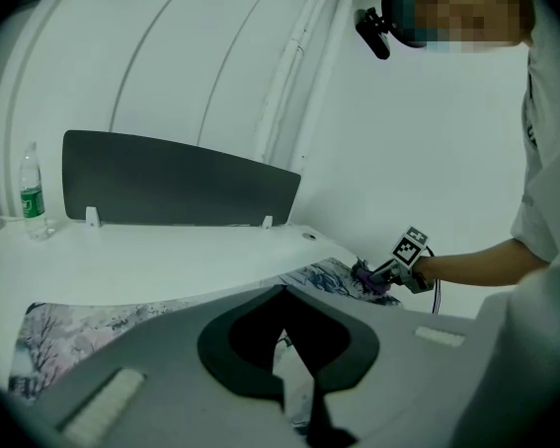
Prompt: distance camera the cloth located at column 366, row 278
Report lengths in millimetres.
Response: 412 mm

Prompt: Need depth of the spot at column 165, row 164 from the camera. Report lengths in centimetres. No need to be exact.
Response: 32 cm

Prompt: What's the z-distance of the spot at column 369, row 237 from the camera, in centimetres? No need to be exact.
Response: 59 cm

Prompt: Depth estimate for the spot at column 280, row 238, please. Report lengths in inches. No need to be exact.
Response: 23 in

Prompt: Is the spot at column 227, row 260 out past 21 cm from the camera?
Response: yep

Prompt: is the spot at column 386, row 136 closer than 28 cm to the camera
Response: nope

